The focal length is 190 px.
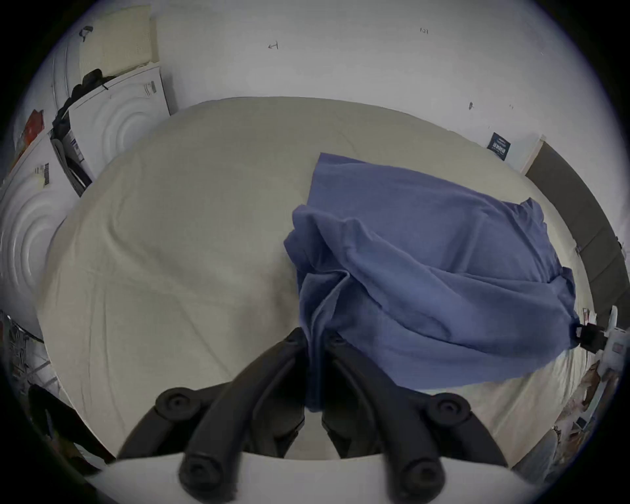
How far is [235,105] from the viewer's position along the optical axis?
20.98 inches

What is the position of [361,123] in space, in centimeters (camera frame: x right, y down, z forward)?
(12.5, -35.2, 41.6)

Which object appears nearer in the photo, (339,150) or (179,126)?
(339,150)

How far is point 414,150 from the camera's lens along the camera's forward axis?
0.340m

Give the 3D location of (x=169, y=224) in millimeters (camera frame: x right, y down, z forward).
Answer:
(-184, -36, 186)

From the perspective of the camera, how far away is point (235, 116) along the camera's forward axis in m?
0.427

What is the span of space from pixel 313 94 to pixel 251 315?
0.944m

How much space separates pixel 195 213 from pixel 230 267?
10.0 cm

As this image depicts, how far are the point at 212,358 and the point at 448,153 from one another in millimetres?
633

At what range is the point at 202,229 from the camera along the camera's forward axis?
184mm

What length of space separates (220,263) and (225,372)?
98mm

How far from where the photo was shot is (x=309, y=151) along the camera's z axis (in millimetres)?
286

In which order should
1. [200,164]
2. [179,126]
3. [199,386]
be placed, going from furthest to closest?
[179,126] > [200,164] > [199,386]

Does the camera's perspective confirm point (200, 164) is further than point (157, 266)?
Yes

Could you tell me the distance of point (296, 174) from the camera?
24.2 centimetres

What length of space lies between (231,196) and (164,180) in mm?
166

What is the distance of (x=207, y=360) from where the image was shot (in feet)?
0.382

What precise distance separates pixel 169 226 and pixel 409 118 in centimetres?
89.2

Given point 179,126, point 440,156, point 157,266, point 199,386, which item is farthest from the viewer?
point 179,126

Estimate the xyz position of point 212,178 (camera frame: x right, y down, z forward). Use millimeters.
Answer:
(-153, -110, 235)

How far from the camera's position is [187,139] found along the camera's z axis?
338 millimetres

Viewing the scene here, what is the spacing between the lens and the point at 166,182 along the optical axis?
23.4 centimetres

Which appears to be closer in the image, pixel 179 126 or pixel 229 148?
pixel 229 148
